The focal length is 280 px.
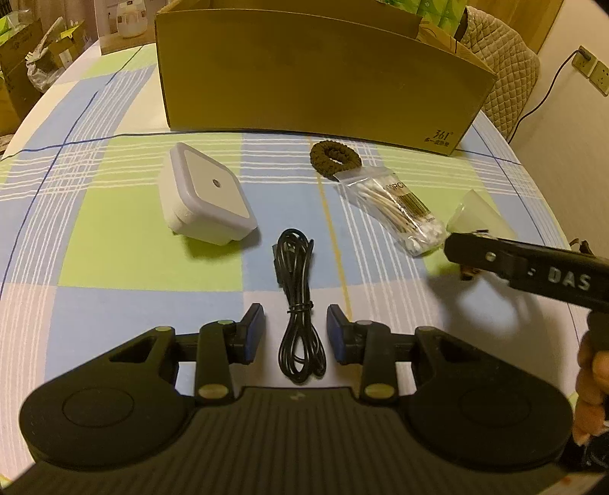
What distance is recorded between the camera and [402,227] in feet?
0.718

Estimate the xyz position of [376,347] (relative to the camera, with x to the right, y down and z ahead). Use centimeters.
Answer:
(2.5, 3.4, 8.4)

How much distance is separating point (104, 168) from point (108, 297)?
5.33 inches

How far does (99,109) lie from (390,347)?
0.391 m

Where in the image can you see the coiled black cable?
(299, 305)

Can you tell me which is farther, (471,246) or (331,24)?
(331,24)

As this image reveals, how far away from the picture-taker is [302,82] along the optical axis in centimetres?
22.7

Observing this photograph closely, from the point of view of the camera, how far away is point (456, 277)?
0.220 metres

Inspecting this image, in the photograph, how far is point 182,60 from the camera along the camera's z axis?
0.194m

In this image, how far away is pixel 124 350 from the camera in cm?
7.4

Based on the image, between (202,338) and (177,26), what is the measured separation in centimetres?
22.9

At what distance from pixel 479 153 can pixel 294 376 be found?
39.1cm

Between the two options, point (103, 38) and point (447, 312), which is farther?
point (103, 38)

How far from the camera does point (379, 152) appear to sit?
29.1cm

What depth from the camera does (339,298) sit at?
0.638 ft

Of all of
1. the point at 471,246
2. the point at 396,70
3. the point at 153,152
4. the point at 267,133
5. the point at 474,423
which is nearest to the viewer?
the point at 474,423

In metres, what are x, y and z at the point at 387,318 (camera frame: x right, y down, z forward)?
(0.064, 0.055, 0.191)

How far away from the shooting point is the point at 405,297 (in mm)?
202
